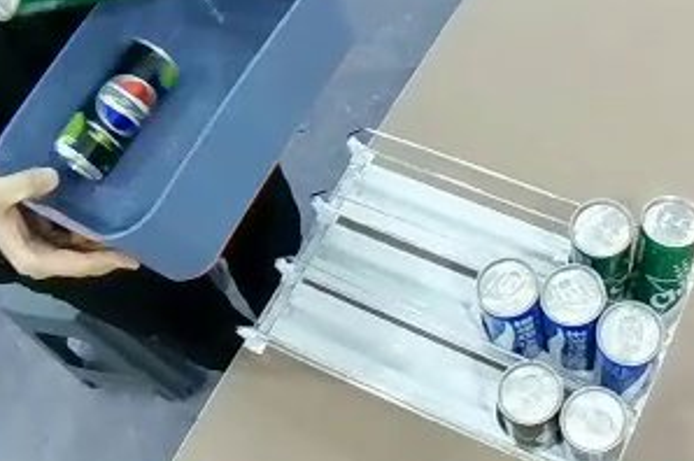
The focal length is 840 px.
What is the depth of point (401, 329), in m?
0.80
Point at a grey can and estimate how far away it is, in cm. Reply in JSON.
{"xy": [529, 392], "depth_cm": 64.0}
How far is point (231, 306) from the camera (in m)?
1.24
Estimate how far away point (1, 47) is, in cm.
64.2
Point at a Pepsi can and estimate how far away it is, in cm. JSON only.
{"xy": [504, 282], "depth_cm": 66.3}
